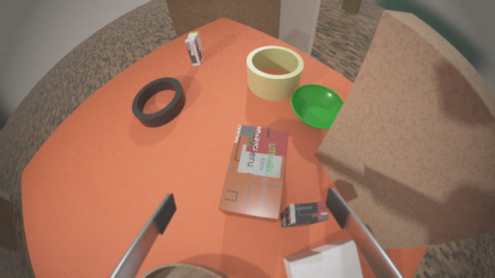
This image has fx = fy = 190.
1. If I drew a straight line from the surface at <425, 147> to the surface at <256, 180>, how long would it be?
15.4 centimetres
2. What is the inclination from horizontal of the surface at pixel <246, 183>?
0 deg
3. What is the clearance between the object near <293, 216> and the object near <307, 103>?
10.5 centimetres
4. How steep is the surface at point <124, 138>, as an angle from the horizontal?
0 deg
